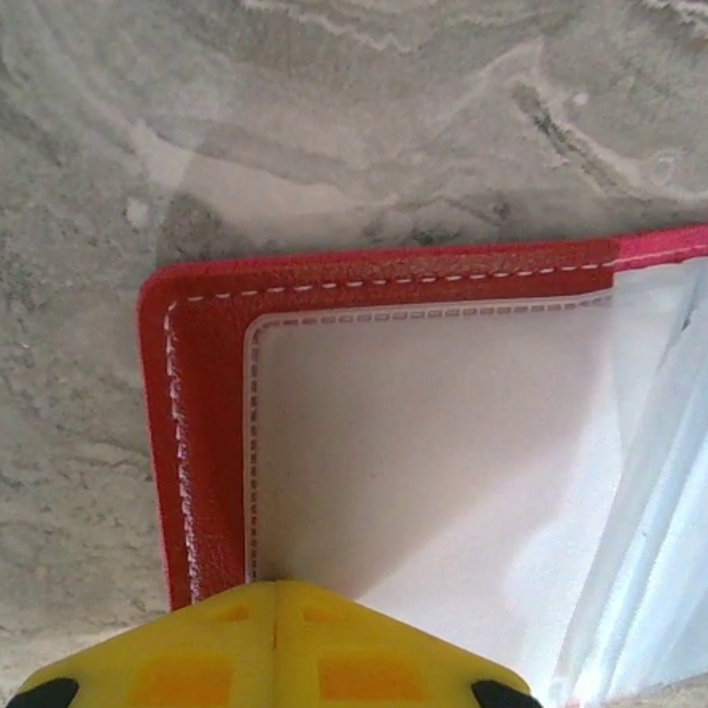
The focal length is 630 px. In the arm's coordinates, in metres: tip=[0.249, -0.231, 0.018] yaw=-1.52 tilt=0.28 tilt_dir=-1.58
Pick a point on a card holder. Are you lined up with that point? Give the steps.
Card holder: pixel (201, 412)
Spot straight below the gripper: (266, 597)
Offset right in the image ≈ -0.008 m
Offset up in the image ≈ 0.034 m
Image right, in the arm's axes = (cos(yaw), sin(yaw)) = (cos(-1.52), sin(-1.52)) = (0.051, -0.999)
Image up, in the arm's axes = (-sin(yaw), cos(yaw)) = (0.999, 0.051)
Move = offset right × image right + offset up × image up = -0.008 × (0.051, -0.999) + 0.034 × (0.999, 0.051) = (0.034, 0.010) m
Target = tip + move = (0.249, -0.231) + (0.034, 0.010) = (0.283, -0.221) m
Distance to move = √(0.034² + 0.010²) = 0.035 m
Lined up (within 0.02 m)? 0.035 ≥ 0.02, so no
